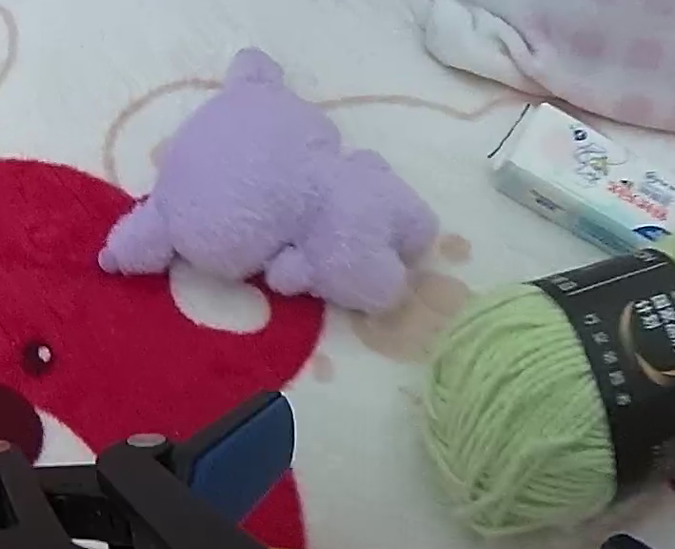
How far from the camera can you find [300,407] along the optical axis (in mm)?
237

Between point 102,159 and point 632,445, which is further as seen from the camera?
point 102,159

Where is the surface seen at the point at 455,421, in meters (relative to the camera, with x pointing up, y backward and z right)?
(-0.041, -0.194, 0.032)

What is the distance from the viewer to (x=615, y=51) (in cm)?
29.2

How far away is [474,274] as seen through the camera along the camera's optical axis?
269 millimetres

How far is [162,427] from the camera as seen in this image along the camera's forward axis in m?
0.227

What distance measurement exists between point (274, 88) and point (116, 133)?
71 millimetres

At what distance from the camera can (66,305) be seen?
244 millimetres

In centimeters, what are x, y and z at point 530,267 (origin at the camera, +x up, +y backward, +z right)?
(0.3, -27.2, 7.6)

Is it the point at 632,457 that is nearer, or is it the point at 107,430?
the point at 632,457

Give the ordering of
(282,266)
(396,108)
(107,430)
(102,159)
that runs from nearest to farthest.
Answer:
(107,430) < (282,266) < (102,159) < (396,108)

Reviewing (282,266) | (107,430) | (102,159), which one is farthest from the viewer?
(102,159)

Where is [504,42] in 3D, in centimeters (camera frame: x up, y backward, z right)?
(10.4, -30.2, 7.2)

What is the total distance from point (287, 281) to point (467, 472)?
9.2 centimetres

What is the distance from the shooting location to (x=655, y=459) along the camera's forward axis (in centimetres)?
18.4

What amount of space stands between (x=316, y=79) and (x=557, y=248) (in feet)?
0.419

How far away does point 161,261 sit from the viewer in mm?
250

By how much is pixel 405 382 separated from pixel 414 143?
106 millimetres

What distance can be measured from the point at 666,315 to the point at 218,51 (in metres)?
0.223

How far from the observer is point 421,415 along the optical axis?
0.787 ft

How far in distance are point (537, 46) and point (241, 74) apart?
0.132m

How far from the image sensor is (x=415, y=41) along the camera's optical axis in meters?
0.325
